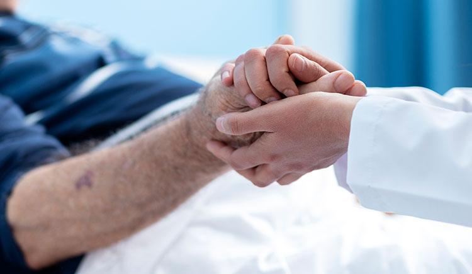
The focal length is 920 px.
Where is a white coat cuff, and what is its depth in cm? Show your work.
Position in the image: (365, 150)
Opposite edges: (362, 205), (367, 96)
Apparent size = √((367 − 362)² + (205 − 96)²) = 109 px
Actual size ≈ 12.5 cm
Depth = focal length × actual size ÷ apparent size = 920 × 12.5 ÷ 109 = 105.5 cm
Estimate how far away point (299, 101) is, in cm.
112.4
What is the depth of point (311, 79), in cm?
121.8
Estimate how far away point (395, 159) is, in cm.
103.4
